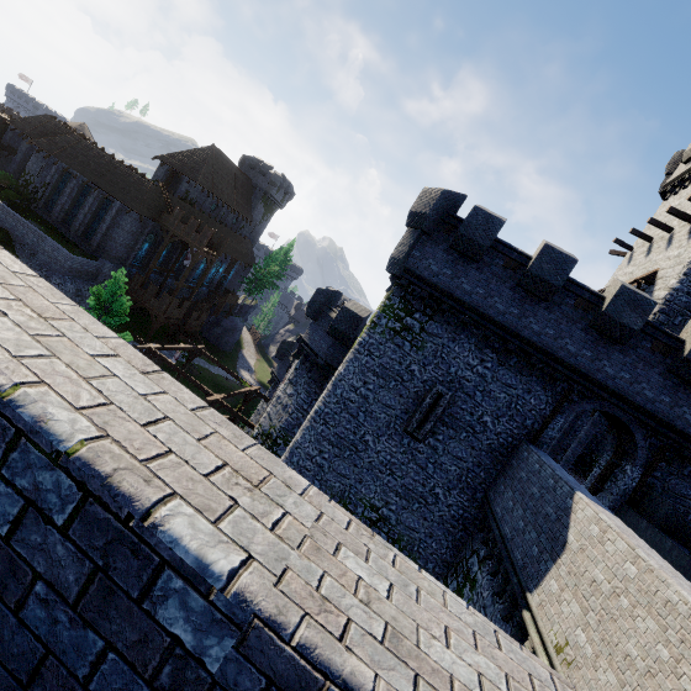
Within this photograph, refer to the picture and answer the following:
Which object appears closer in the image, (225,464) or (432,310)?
(225,464)

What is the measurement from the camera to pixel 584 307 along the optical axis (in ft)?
48.9

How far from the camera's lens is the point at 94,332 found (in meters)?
2.38

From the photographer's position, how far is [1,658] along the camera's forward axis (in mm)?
1526

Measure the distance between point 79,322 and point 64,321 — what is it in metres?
0.10

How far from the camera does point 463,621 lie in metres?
1.94

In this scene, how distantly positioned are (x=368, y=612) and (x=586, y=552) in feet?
29.5

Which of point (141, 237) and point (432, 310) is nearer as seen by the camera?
point (432, 310)

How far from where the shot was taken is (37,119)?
46101mm

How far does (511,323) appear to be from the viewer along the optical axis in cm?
1547

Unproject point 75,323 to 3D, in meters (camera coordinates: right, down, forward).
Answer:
(-1.61, -0.13, 2.34)

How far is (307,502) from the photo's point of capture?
6.78 feet

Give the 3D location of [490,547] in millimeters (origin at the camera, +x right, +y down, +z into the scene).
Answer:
(4875, 6752, 13635)

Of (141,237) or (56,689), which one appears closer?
(56,689)

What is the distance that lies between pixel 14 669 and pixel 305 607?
44.4 inches

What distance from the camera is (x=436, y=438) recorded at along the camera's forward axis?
16512mm

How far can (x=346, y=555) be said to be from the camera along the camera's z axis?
72.9 inches

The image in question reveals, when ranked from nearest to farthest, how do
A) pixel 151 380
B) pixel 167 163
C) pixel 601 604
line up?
pixel 151 380, pixel 601 604, pixel 167 163

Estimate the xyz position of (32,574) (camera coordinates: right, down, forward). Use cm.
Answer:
(-116, 85, 150)

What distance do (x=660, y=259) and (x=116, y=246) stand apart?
146 ft

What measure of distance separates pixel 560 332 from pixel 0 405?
54.5 feet

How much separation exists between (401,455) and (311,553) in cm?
1573

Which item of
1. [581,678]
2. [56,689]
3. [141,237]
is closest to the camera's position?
[56,689]
